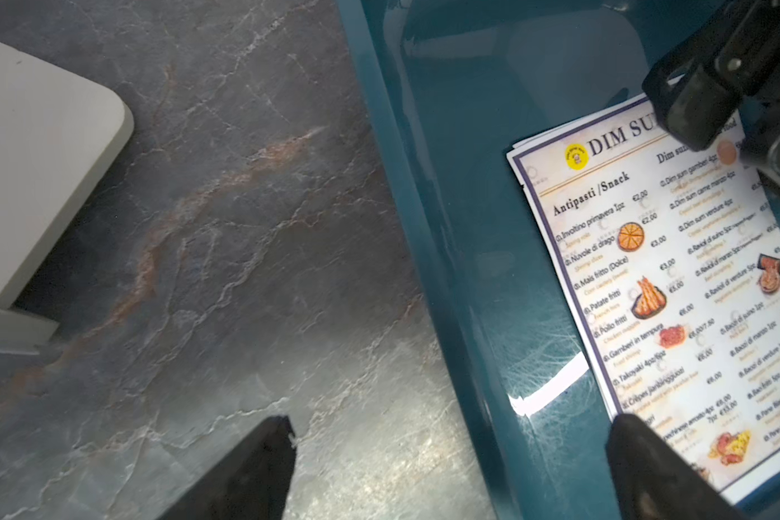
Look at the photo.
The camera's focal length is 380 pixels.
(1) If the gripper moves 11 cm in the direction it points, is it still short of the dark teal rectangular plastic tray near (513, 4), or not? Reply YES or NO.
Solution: YES.
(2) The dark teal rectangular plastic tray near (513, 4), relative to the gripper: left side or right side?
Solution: right
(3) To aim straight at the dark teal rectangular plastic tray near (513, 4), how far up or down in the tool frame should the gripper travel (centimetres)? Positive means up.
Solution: 9.5
